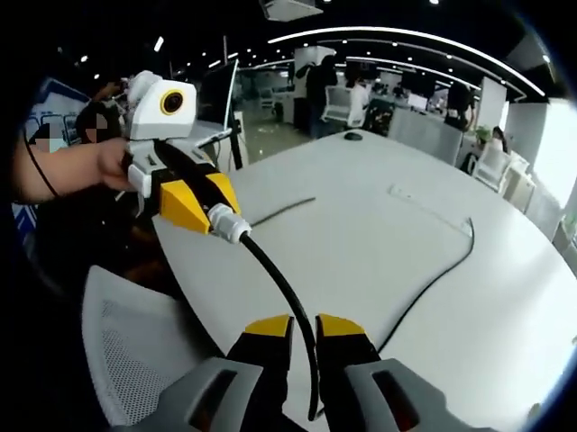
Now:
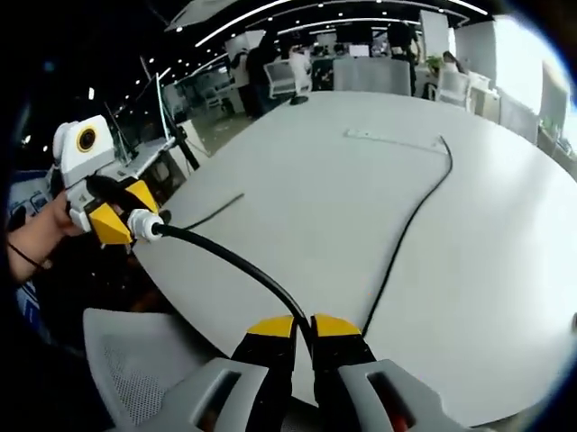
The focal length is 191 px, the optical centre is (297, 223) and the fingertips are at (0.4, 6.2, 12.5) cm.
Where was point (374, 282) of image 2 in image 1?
[384, 328]
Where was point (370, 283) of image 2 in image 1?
[380, 327]
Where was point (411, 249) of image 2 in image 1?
[420, 313]
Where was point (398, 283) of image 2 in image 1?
[402, 335]
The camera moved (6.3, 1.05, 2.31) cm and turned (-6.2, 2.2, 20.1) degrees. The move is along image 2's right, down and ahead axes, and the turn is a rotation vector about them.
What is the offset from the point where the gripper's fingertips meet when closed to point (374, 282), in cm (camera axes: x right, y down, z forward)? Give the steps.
In image 1: (384, 328)
Lens distortion: too large to triangulate
Estimated depth ≈ 23.5 cm
Right of the camera ≈ 10.4 cm
Down from the camera ≈ 7.9 cm
From the fingertips = (right, down, depth) - fingertips = (10.4, 7.9, 23.5) - (0.4, 6.2, 12.5) = (10.0, 1.7, 11.0) cm
Between the fingers? no
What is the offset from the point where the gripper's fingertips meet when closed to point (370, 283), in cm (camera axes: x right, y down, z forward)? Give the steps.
In image 1: (380, 327)
Lens distortion: too large to triangulate
Estimated depth ≈ 23.6 cm
Right of the camera ≈ 9.8 cm
Down from the camera ≈ 8.0 cm
From the fingertips = (right, down, depth) - fingertips = (9.8, 8.0, 23.6) - (0.4, 6.2, 12.5) = (9.4, 1.8, 11.1) cm
Between the fingers? no
